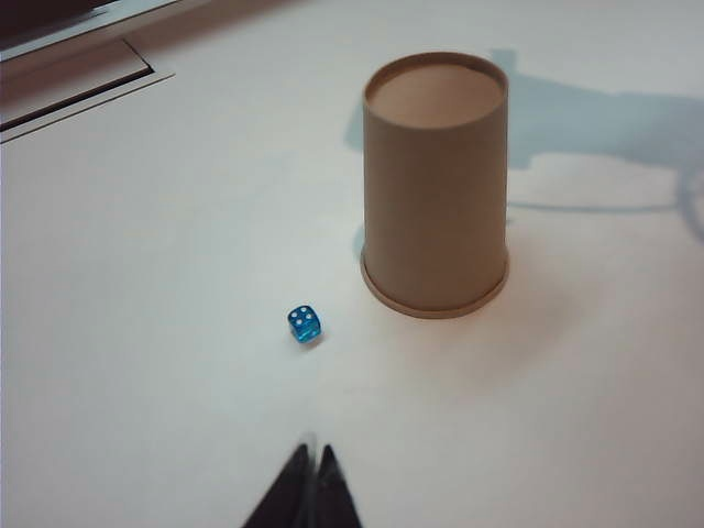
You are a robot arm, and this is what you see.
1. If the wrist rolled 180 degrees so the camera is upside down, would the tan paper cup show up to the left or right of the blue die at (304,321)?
Left.
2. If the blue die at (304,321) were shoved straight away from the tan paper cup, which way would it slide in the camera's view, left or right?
Left.
